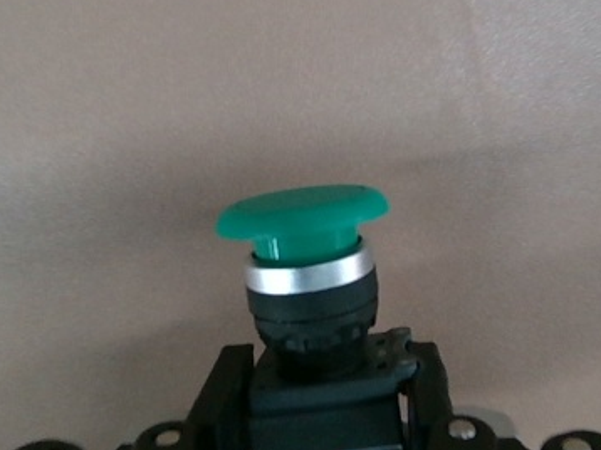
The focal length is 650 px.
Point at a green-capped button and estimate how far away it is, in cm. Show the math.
Location: (294, 227)
Edges: (223, 237), (378, 216)
Apparent span = sqrt((378 - 223)^2 + (237 - 216)^2) = 156 px
True span: about 3.4 cm
Distance from the camera = focal length * true span / apparent span = 650 * 3.4 / 156 = 14.2 cm
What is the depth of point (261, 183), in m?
0.209
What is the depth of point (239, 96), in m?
0.208
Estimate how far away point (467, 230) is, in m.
0.207
